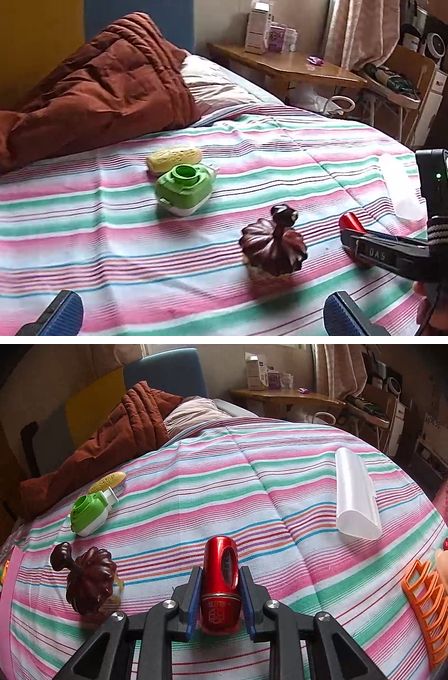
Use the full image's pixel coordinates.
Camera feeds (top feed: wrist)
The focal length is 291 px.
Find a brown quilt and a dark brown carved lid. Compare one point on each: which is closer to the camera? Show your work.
Brown quilt: pixel (92, 95), depth: about 39.1 cm
Dark brown carved lid: pixel (274, 248), depth: about 23.8 cm
Depths: 23.8 < 39.1
Closer: dark brown carved lid
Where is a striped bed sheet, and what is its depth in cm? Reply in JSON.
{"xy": [158, 293], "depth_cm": 23.4}
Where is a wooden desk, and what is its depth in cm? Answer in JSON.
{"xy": [286, 64], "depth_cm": 93.3}
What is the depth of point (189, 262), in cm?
26.4
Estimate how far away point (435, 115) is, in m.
1.649
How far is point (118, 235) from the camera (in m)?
0.278
